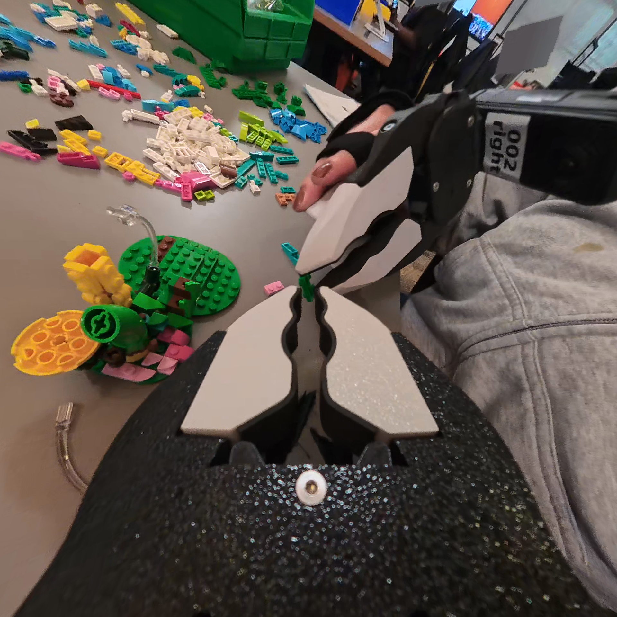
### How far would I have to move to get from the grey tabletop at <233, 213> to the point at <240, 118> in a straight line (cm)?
19.2

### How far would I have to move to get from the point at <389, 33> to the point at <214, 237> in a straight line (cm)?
264.7

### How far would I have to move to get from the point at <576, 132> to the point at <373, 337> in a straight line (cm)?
14.2

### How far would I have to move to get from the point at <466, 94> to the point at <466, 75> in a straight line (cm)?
373.0

